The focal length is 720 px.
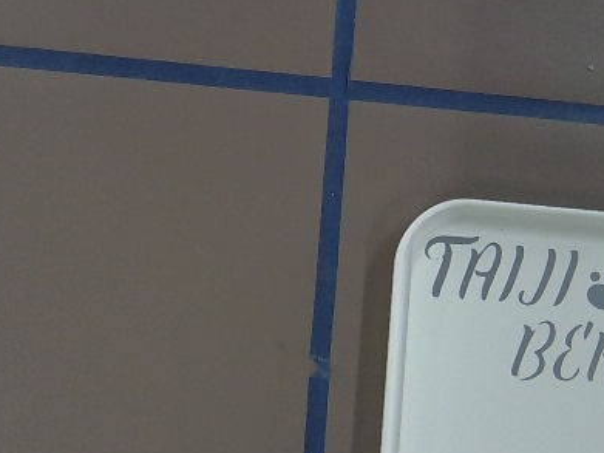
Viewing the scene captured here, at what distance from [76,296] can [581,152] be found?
0.854 feet

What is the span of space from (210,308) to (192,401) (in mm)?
45

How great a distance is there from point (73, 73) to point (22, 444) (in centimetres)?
17.7

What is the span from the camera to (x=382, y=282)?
354 mm

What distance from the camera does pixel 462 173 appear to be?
362mm

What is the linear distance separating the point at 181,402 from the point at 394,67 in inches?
7.65

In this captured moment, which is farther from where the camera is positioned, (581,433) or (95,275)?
(581,433)

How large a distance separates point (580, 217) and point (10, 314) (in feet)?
0.92

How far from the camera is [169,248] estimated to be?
343 millimetres

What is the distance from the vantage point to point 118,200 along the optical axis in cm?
34.1

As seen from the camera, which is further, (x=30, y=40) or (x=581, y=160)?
(x=581, y=160)

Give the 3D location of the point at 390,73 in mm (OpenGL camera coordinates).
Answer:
(43, 76, -360)

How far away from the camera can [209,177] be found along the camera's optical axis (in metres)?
0.35

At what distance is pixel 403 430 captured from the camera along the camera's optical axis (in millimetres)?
349

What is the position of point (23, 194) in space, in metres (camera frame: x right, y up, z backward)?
(-0.131, 0.015, -0.336)

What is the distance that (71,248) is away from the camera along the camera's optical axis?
0.34m

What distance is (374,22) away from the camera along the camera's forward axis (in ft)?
1.18

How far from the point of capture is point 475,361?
35.5 cm

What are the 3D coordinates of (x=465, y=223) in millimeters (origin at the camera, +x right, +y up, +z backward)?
(81, 1, -357)

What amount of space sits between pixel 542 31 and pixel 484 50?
0.03 m

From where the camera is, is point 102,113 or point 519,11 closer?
point 102,113
